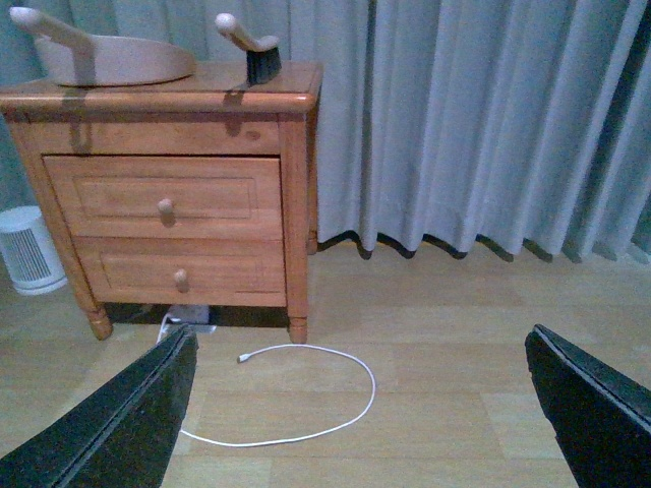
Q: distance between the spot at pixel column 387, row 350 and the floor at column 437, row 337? ~4.8 in.
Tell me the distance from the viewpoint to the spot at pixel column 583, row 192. ~41.4 in.
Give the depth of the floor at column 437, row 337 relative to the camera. ~34.9 in.
